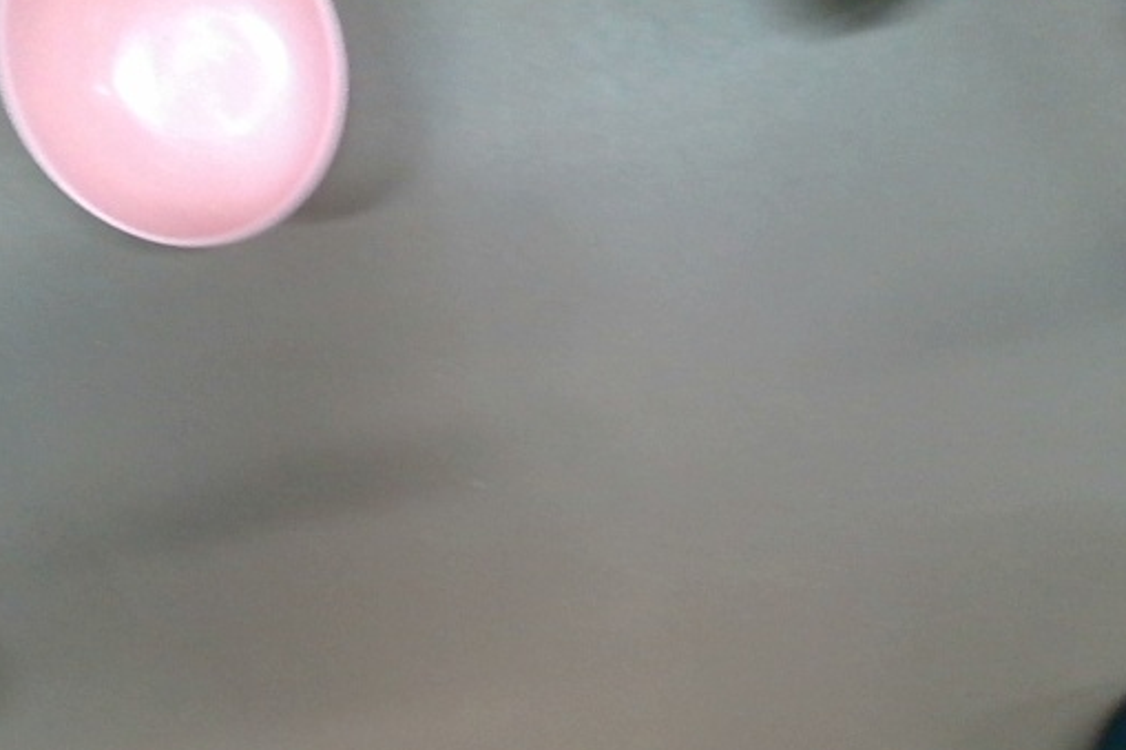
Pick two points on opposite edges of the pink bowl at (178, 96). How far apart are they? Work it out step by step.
Physical size ≈ 13.6 cm
Edge pixels: (5, 108), (346, 108)
Apparent size = 346 − 5 = 341 px
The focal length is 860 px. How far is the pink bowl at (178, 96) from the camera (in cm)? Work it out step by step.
Depth = focal length × physical size ÷ apparent size = 860 × 13.6 ÷ 341 = 34.3 cm
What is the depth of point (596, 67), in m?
0.383
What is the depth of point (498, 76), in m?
0.383
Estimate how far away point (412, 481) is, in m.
0.459
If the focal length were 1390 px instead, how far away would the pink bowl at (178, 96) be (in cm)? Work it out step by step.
Depth = focal length × physical size ÷ apparent size = 1390 × 13.6 ÷ 341 = 55.4 cm
